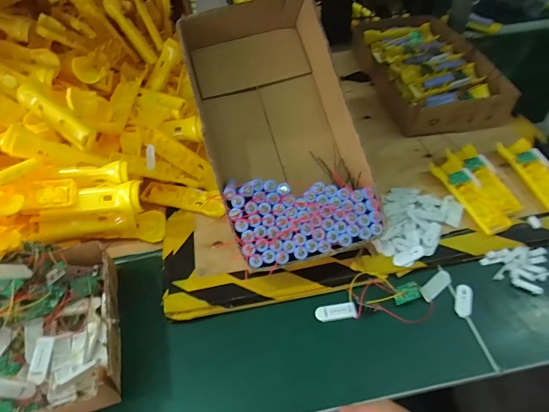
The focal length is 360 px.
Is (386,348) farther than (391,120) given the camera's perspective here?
No

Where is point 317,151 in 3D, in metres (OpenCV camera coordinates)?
(0.072, -0.091, 0.597)

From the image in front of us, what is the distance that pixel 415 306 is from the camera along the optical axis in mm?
513

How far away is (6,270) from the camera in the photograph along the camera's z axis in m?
0.484

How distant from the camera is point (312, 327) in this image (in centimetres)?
50.3

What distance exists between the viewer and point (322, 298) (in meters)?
0.534

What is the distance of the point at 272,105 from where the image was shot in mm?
618

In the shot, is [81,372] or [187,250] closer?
[81,372]

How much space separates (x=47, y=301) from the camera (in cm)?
49.3

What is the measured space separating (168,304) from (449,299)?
1.347 feet

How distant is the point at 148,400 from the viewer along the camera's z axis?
46.1cm

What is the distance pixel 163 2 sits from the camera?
75.9 centimetres

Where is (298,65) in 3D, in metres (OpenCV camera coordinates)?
(0.042, -0.248, 0.632)

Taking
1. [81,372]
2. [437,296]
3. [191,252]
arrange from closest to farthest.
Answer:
[81,372]
[437,296]
[191,252]

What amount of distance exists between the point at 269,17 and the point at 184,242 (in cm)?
40.1

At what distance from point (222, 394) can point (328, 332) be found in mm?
164

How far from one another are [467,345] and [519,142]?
1.441 feet

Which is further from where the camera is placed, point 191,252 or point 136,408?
point 191,252

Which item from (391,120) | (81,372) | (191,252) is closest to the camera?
(81,372)

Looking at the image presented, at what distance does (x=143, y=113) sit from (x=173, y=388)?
483 mm

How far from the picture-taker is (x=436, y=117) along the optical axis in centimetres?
67.0

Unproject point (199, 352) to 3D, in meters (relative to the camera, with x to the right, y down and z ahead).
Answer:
(-0.105, 0.203, 0.496)

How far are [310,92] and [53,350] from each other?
545 mm
